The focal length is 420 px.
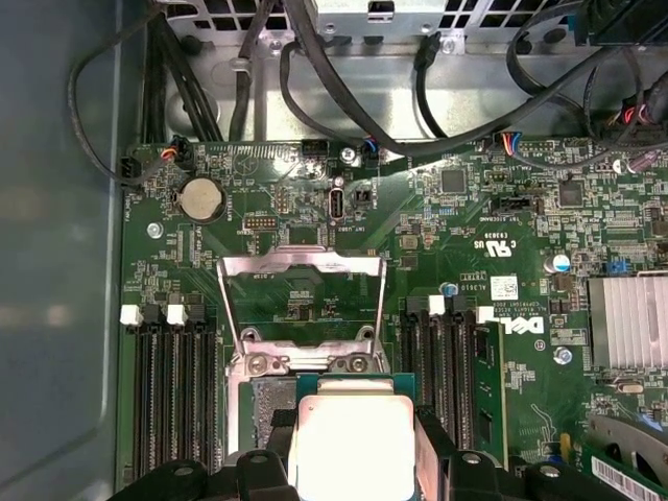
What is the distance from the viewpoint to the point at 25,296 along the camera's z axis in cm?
14.0

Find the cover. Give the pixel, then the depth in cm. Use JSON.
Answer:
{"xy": [304, 258], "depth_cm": 19.8}

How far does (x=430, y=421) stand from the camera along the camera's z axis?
13.7 cm

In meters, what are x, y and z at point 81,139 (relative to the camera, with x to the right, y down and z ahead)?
(-0.101, -0.047, 0.166)

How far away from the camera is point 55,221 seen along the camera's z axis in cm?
15.7

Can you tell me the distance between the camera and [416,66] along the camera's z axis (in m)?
0.217

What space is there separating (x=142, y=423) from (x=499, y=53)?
10.36 inches

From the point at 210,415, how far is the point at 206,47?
0.634 feet

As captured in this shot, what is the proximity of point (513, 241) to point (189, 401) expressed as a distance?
17.1 cm

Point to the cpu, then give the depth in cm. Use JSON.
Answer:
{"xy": [350, 450], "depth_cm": 14.9}

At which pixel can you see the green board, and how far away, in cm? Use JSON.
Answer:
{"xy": [314, 209], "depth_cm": 20.3}

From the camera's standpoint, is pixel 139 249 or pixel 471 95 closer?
pixel 139 249

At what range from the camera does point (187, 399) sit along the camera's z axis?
7.52 inches

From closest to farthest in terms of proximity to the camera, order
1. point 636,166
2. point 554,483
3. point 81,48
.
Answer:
point 554,483 < point 81,48 < point 636,166

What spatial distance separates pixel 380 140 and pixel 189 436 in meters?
0.159

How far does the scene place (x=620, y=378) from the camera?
192 millimetres

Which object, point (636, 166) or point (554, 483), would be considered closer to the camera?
point (554, 483)

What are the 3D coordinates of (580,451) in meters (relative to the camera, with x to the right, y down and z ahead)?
(0.105, 0.083, 0.172)

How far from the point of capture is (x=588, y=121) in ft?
0.650

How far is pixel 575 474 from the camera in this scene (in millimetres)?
99
